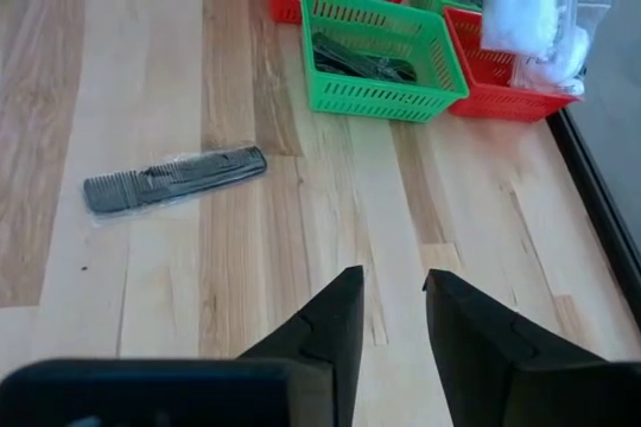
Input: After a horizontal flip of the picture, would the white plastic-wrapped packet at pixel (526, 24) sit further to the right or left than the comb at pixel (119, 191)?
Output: left
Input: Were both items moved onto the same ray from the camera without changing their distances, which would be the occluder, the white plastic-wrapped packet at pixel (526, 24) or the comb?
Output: the comb
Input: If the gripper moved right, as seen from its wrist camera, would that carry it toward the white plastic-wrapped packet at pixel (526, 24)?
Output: yes
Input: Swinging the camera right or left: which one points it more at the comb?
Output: left
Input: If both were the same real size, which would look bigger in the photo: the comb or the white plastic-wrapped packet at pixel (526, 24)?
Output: the comb
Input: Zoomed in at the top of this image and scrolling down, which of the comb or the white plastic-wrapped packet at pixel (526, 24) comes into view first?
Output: the white plastic-wrapped packet
